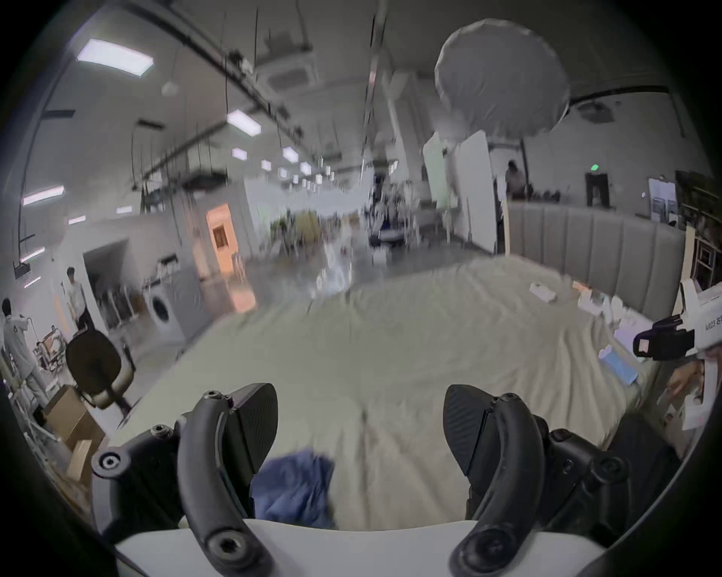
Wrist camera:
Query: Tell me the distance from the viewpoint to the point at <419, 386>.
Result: It's roughly 474mm from the lens.
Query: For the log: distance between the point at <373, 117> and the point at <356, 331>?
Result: Somewhere around 7804mm.
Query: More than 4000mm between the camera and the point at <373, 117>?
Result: Yes.
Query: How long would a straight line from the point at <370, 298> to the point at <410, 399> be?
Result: approx 625mm
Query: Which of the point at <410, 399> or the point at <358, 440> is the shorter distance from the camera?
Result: The point at <358, 440>.
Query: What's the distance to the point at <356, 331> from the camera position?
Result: Roughly 783mm.
